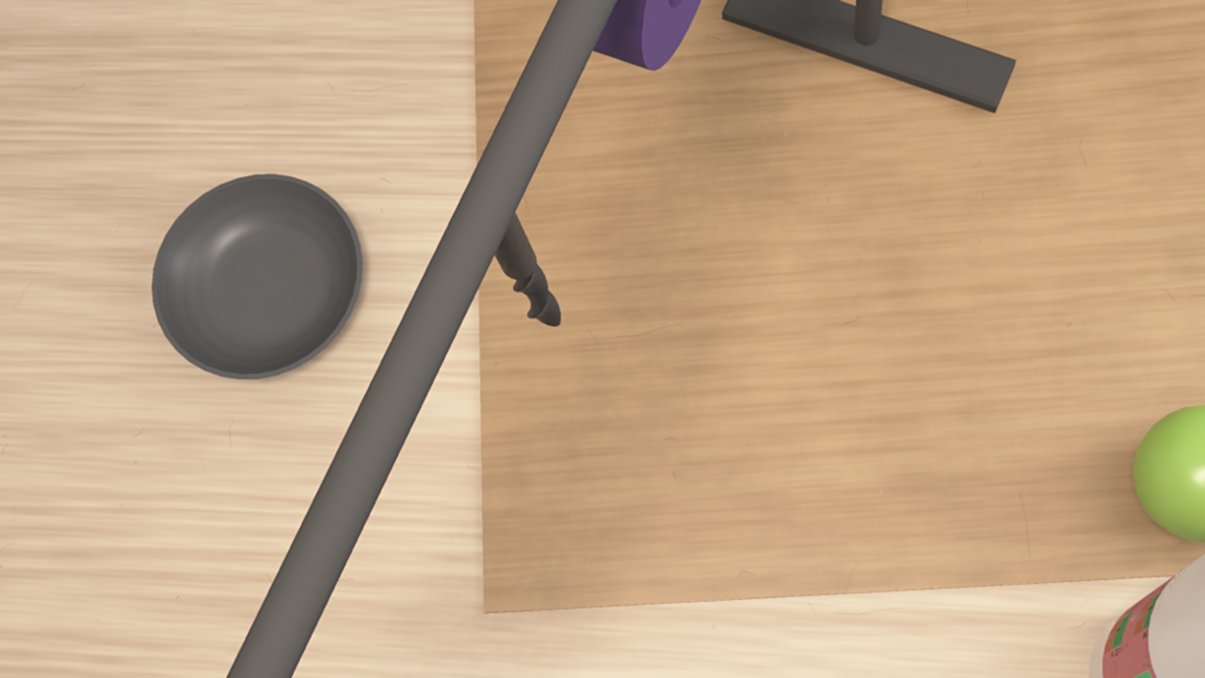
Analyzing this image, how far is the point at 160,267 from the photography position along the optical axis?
0.906m

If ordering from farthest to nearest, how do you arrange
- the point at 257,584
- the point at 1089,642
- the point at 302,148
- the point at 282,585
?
1. the point at 302,148
2. the point at 257,584
3. the point at 1089,642
4. the point at 282,585

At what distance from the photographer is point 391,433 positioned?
1.296 ft

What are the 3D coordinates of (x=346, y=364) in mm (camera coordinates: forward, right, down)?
(901, -139, 14)

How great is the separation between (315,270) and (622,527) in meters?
0.225

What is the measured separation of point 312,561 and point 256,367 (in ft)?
1.701

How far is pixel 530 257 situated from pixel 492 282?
1.453ft

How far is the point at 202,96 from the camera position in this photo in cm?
95.9

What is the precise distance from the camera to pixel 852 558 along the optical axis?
2.744ft

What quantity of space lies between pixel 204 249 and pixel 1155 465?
0.515 metres

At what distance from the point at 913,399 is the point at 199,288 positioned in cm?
39.4

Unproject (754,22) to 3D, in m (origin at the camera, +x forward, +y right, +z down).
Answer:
(0.917, 0.084, -0.176)

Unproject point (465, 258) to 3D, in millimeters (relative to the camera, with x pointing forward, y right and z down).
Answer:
(404, -34, -20)

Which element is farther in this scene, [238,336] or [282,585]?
[238,336]

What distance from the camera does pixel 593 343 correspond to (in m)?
0.886

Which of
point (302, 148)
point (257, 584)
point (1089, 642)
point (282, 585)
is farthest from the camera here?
point (302, 148)

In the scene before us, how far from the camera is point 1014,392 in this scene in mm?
851

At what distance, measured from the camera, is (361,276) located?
88.9 centimetres

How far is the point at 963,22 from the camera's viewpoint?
0.914 m

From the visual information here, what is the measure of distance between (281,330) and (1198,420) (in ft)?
1.563

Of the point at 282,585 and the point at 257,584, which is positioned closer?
the point at 282,585

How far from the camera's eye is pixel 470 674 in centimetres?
84.5

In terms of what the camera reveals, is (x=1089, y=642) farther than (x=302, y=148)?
No
